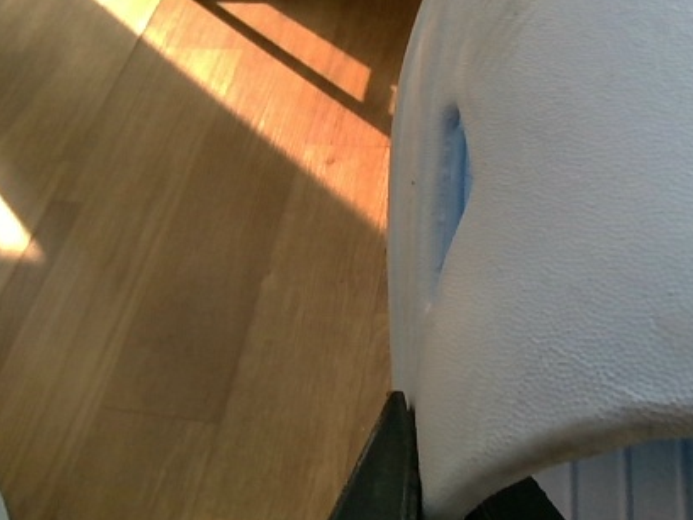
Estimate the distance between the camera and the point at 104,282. 63.4 cm
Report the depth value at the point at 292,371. 56.1 cm
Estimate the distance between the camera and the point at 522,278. 6.6 cm
